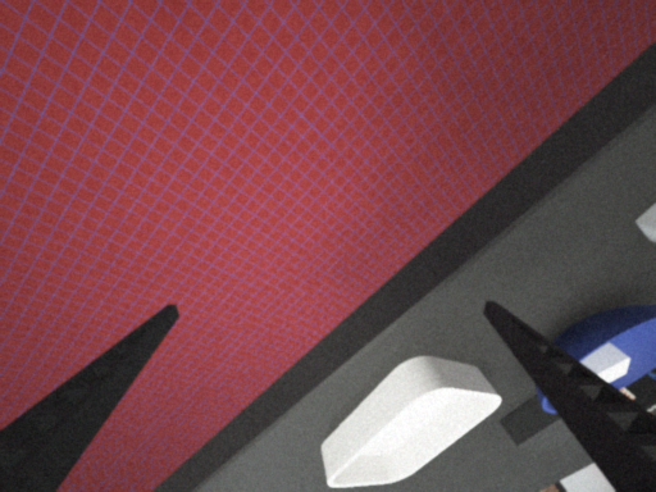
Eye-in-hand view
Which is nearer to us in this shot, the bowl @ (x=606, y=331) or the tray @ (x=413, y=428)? the bowl
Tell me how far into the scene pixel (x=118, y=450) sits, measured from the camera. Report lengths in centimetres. 144.4 cm
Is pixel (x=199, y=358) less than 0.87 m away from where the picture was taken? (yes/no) no
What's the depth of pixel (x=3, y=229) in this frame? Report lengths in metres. 0.766 m
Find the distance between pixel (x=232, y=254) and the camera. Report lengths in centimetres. 97.7 cm
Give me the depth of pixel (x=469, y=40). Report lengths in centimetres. 78.6 cm
